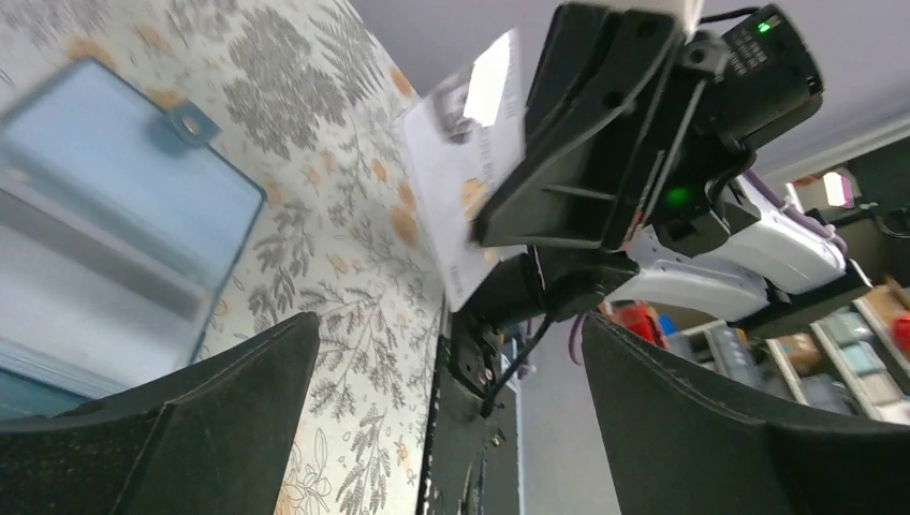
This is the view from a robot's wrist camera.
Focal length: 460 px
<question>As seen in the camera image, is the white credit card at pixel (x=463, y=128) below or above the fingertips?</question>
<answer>Above.</answer>
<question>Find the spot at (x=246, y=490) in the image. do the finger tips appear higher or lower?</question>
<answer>Higher.</answer>
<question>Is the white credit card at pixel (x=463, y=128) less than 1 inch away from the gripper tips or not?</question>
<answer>No.</answer>
